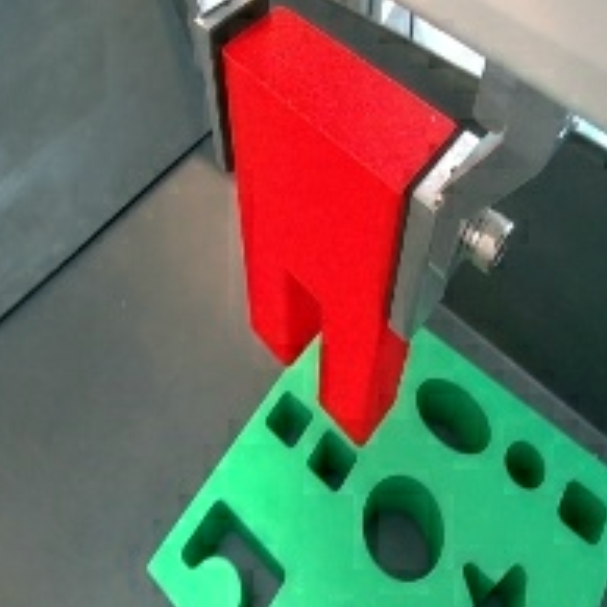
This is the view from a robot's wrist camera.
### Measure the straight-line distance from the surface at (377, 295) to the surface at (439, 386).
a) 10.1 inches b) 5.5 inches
a

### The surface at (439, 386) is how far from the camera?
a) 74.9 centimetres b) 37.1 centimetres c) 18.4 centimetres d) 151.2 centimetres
b

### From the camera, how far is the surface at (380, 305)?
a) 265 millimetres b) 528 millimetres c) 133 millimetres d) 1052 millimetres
c

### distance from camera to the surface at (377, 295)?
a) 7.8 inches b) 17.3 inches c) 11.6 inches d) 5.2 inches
d

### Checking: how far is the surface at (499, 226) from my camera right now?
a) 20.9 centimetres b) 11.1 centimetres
b

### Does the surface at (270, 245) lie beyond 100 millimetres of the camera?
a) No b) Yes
b

